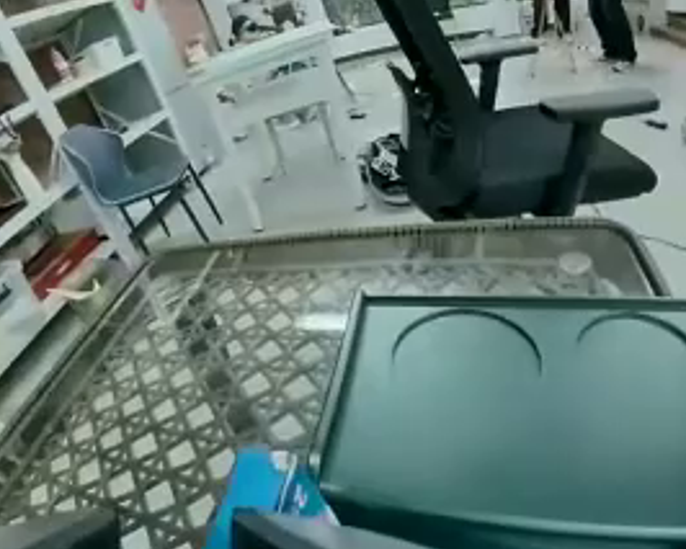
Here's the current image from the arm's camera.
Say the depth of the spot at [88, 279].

Relative to the camera, the spot at [88, 279] sits at a depth of 5.5 ft.

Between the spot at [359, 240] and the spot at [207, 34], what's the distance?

The spot at [359, 240] and the spot at [207, 34] are 16.3 ft apart.

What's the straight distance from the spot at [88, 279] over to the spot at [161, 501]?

The straight-line distance between the spot at [88, 279] and the spot at [161, 501] is 6.0 ft.

